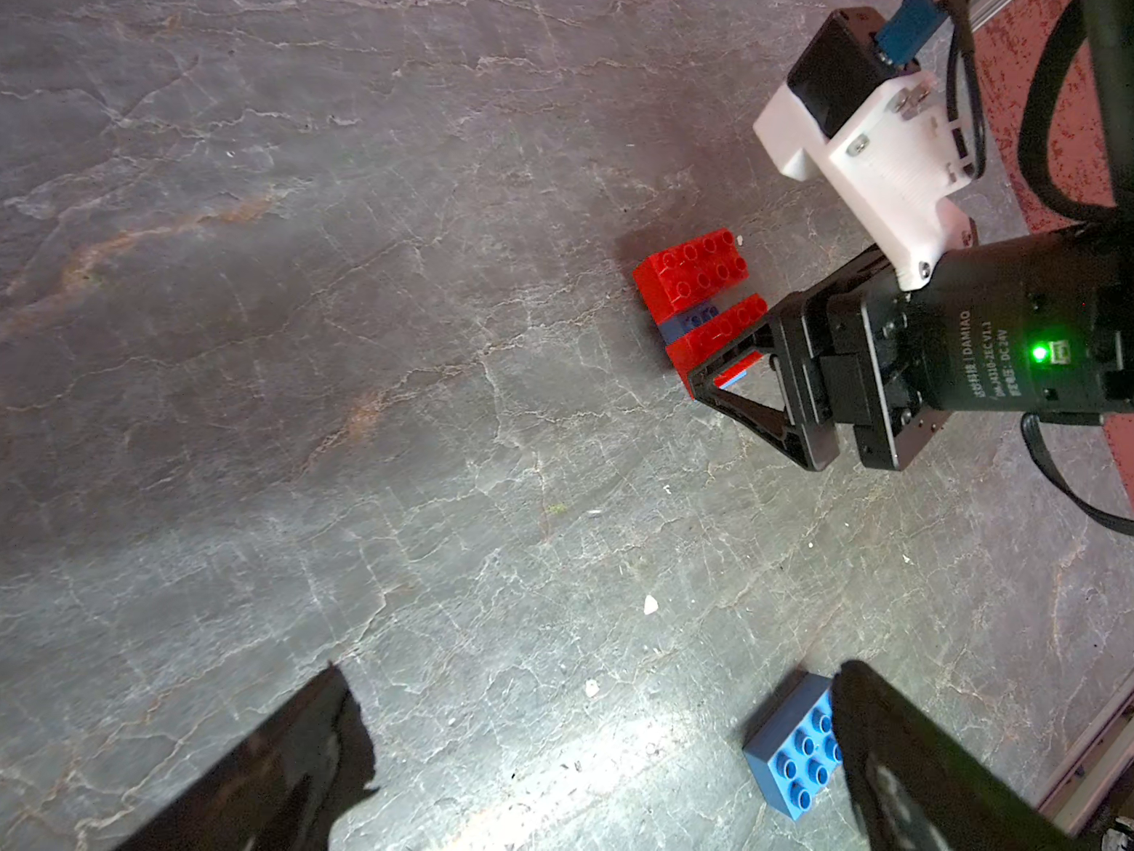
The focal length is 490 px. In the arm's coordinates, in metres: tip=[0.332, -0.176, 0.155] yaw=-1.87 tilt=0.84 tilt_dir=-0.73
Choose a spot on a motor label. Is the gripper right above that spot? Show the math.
Motor label: pixel (981, 350)
Spot straight below the gripper: (457, 616)
Error right in the image ~ 0.146 m
Error up in the image ~ 0.088 m
Image right, in the arm's axes = (cos(yaw), sin(yaw)) = (cos(-1.87), sin(-1.87)) = (-0.295, -0.956)
Image up, in the arm's axes = (-sin(yaw), cos(yaw)) = (0.956, -0.295)
Move = error right * image right + error up * image up = 0.146 * (-0.295, -0.956) + 0.088 * (0.956, -0.295) = (0.041, -0.166) m
Target = tip + move = (0.332, -0.176) + (0.041, -0.166) = (0.373, -0.342) m
Length of the move = sqrt(0.041**2 + (-0.166)**2) = 0.171 m
Lined up (within 0.02 m)? 0.171 >= 0.02, so no
